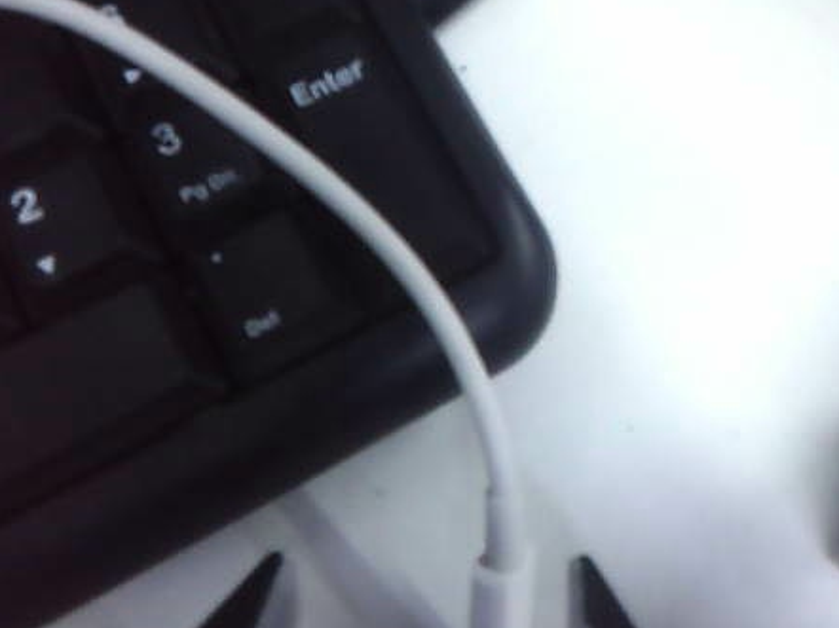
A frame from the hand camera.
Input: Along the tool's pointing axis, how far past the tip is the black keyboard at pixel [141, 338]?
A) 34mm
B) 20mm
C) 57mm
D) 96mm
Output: B) 20mm
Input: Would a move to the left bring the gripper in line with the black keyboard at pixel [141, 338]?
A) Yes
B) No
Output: A) Yes
